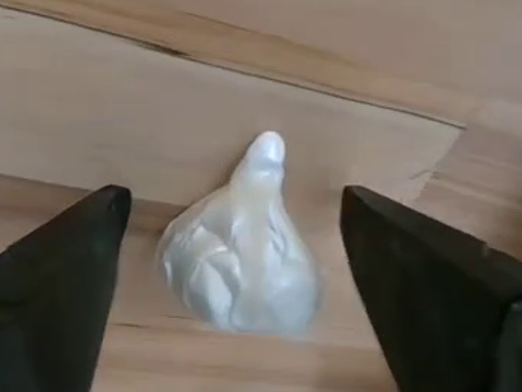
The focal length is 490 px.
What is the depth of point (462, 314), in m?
0.066
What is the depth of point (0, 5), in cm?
7.9
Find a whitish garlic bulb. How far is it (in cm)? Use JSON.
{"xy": [241, 252], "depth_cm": 8.6}
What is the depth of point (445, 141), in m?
0.103
